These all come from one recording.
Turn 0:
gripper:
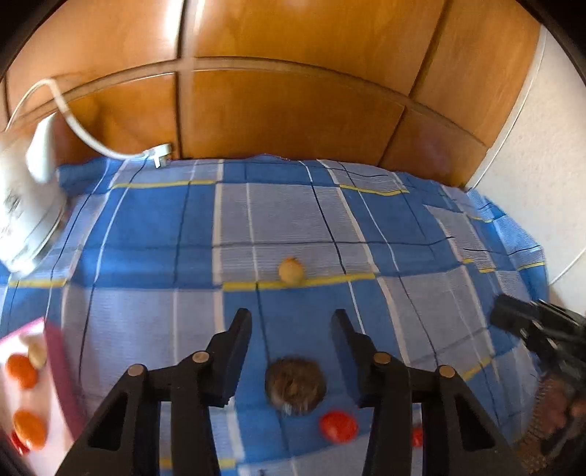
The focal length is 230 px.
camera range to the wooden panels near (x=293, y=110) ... 11.8 inches
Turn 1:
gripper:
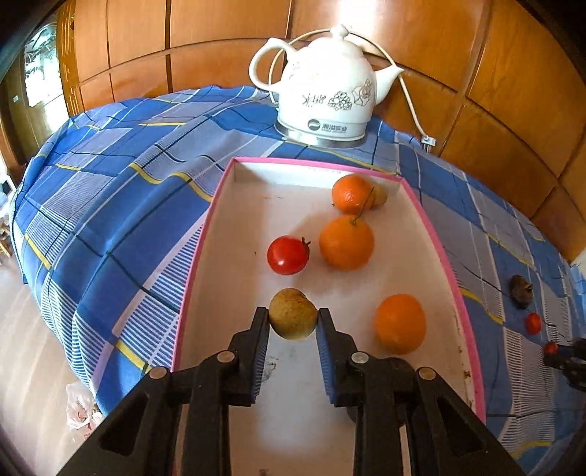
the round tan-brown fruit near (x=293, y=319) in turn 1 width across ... 1.1 inches
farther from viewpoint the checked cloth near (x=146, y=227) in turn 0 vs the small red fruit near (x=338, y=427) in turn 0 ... the checked cloth
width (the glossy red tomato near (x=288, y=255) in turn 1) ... 1.1 inches
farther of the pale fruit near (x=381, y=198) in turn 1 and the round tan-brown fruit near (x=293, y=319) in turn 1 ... the pale fruit
